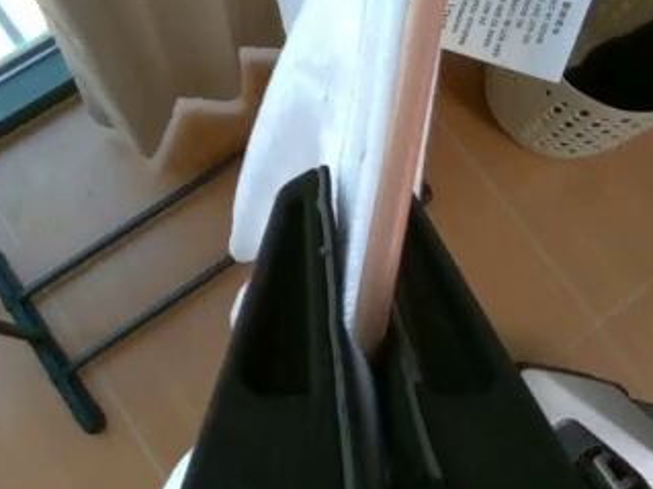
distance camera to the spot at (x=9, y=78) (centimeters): 123
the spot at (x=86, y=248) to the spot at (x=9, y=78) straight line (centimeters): 36
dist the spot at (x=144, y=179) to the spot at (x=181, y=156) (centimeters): 8
